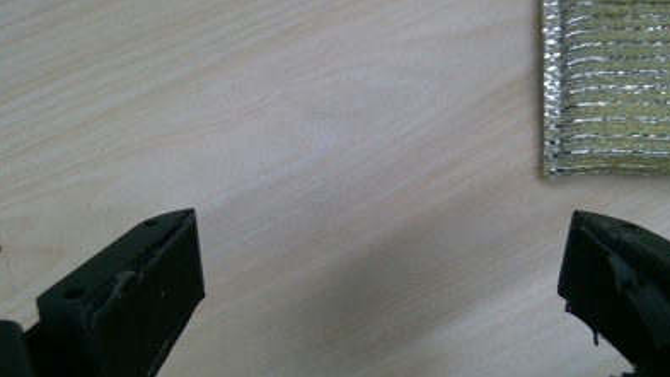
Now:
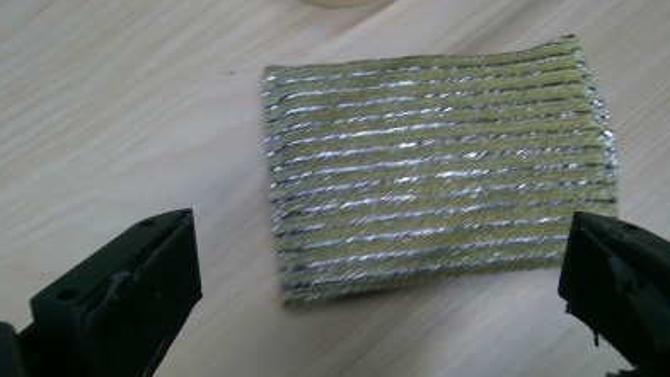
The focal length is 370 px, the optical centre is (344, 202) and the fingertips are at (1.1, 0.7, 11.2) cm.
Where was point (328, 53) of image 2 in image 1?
out of view
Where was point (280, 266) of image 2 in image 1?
[546, 138]
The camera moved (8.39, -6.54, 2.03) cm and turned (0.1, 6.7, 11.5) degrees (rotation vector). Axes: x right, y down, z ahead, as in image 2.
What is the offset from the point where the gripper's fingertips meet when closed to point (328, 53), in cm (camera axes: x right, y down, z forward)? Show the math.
In image 1: out of view, so can't triangulate
Depth by eye: about 16.0 cm
Right of the camera = (x - centre x) * depth / focal length = (328 - 344) * 16.0 / 370 = -0.7 cm
Down from the camera = (y - centre y) * depth / focal length = (53 - 202) * 16.0 / 370 = -6.4 cm
From the fingertips = (right, down, depth) - fingertips = (-0.7, -6.4, 16.0) - (1.1, 0.7, 11.2) = (-1.8, -7.1, 4.8) cm
Between the fingers? no
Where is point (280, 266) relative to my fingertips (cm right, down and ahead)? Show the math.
In image 1: (546, 138)
Lens distortion: small
Corrected for the turn = (546, 138) rotated by (-0.1, -6.7, -11.5) degrees = (478, 109)
Parallax in x = 478 - 280 = 198 px
Pixels from centre = 478 - 344 = 134 px
Depth = (focal length * move right - pixels from centre * move ahead) / parallax = (370 * 8.39 - 134 * 2.03) / 198 = (3104.3 - 272.02) / 198 = 2832.28 / 198 = 14.3 cm
Right of the camera = (x - centre x) * depth / focal length = (280 - 344) * 14.3 / 370 = -2.5 cm
Down from the camera = (y - centre y) * depth / focal length = (266 - 202) * 14.3 / 370 = 2.5 cm
From the fingertips = (right, down, depth) - fingertips = (-2.5, 2.5, 14.3) - (1.1, 0.7, 11.2) = (-3.6, 1.8, 3.1) cm
Between the fingers? no
